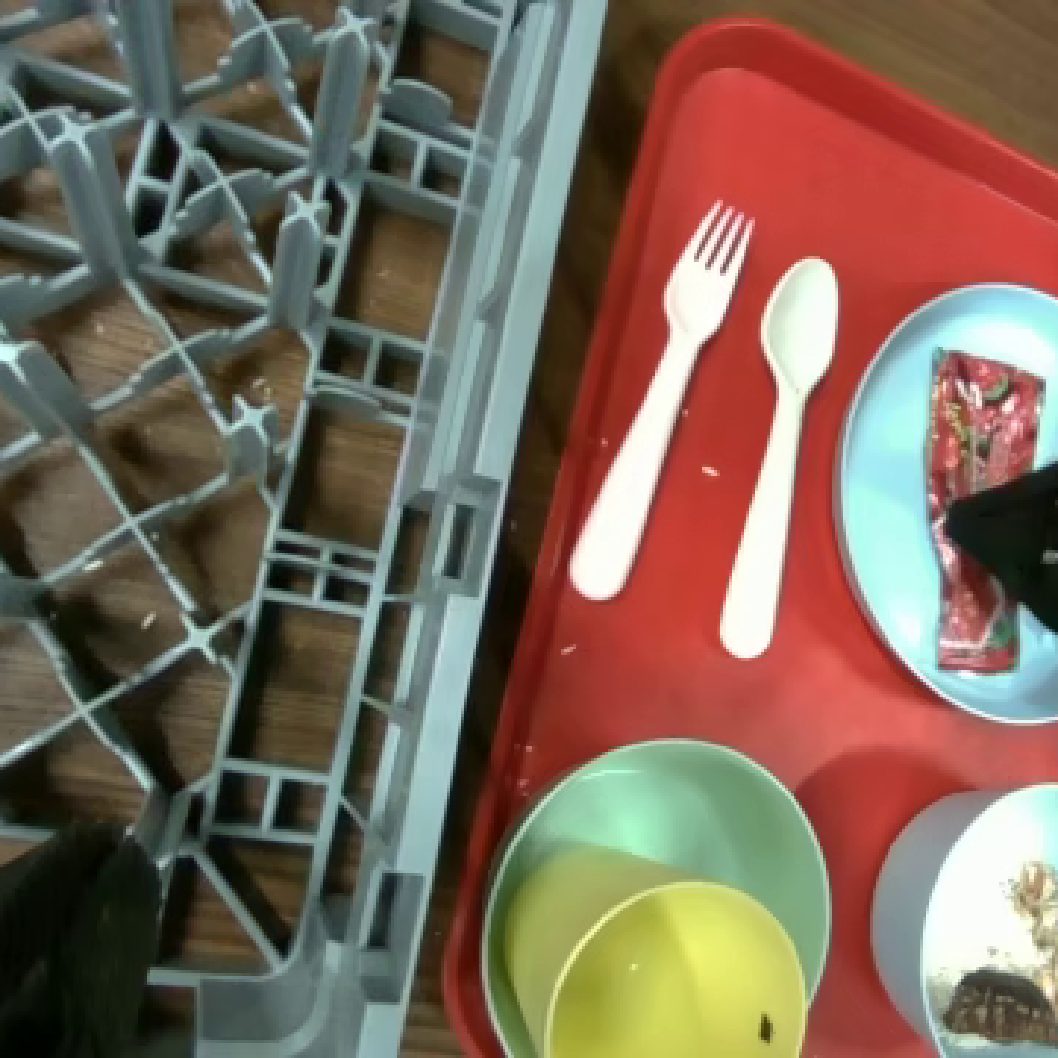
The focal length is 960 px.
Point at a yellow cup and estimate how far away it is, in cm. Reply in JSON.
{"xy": [656, 974], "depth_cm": 31.0}
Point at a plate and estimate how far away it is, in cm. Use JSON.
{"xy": [997, 321], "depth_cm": 41.3}
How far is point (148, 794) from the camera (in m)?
0.276
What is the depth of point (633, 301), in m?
0.360
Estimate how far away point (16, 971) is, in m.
0.075
